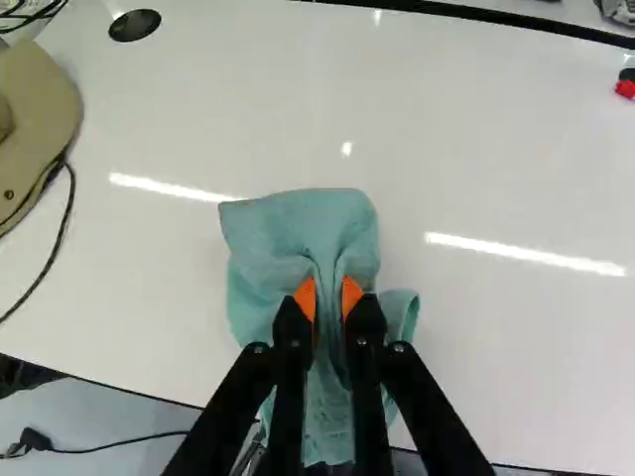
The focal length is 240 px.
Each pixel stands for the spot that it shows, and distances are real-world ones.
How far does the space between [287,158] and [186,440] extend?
0.274 meters

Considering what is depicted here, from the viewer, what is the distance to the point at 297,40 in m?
0.360

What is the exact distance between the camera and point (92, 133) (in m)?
0.307

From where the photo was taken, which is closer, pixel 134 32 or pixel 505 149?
pixel 505 149

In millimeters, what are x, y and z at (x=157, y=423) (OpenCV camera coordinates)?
(-612, 644, 839)

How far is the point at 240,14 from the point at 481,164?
447mm

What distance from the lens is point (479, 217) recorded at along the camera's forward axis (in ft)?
0.860

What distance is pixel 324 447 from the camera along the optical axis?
141 millimetres

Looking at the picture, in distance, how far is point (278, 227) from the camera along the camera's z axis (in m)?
0.168

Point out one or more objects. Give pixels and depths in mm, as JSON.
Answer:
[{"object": "towel", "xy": [299, 226], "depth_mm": 166}]

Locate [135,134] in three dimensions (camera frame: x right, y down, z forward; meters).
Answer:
(-0.250, -0.147, 0.306)

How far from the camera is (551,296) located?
9.18 inches

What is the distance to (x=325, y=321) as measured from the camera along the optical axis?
141 mm

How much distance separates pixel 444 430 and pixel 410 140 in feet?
0.982

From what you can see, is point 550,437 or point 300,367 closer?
point 300,367

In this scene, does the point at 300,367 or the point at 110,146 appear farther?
the point at 110,146

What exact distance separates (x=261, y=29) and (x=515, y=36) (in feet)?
1.324

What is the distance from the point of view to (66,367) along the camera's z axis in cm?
21.8
